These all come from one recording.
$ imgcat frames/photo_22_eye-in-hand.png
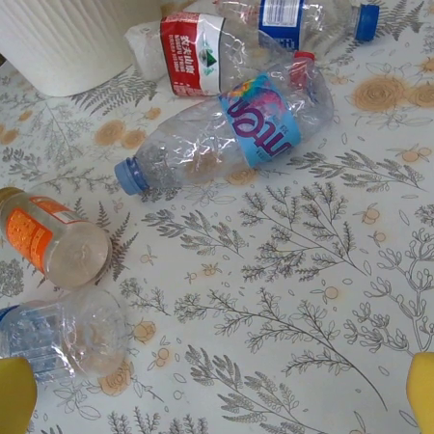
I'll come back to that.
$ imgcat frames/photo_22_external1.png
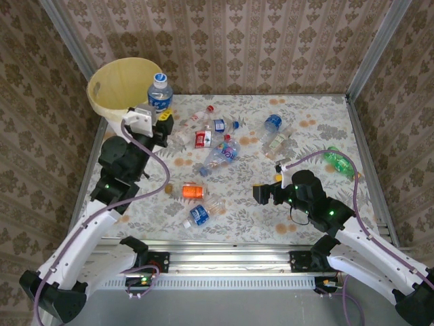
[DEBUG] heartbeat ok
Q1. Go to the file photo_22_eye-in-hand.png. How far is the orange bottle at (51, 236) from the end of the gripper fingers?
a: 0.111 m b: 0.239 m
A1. b

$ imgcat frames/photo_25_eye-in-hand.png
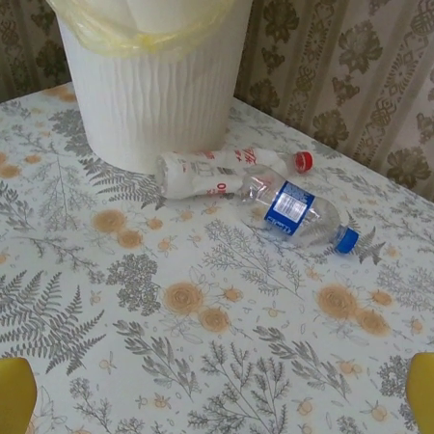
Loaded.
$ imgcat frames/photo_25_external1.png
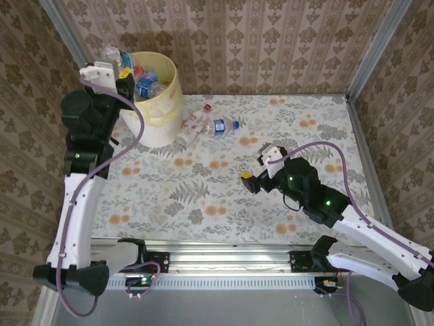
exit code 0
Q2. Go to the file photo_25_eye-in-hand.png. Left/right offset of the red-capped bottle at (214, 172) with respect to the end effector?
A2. 0.001 m left

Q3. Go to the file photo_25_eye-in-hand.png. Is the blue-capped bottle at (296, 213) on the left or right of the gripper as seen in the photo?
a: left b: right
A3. b

